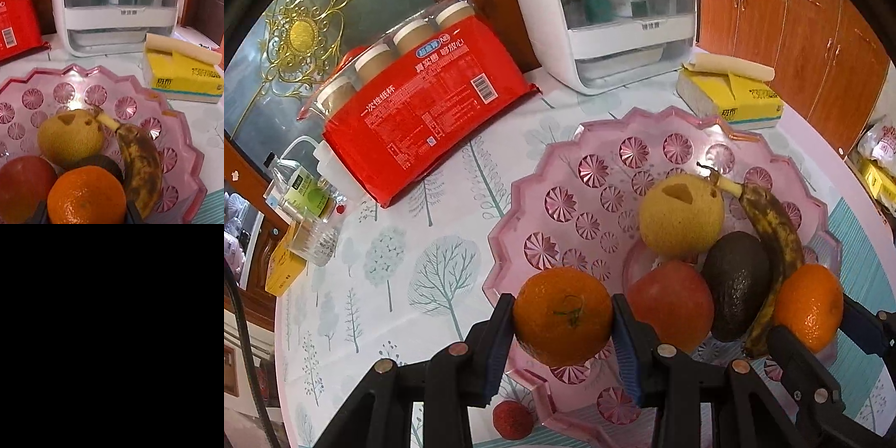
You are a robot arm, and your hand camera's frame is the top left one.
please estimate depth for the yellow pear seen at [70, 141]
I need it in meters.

Roughly 0.199 m from the viewpoint.

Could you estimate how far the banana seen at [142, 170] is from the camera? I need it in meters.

0.175 m or so.

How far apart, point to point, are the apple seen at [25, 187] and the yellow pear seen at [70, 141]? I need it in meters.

My estimate is 0.065 m.

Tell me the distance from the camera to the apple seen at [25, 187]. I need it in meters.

That's 0.152 m.

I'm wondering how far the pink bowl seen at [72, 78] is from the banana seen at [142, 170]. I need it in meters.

My estimate is 0.160 m.

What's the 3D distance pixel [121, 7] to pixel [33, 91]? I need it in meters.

Close to 0.230 m.

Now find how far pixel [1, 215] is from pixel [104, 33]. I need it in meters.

About 0.368 m apart.

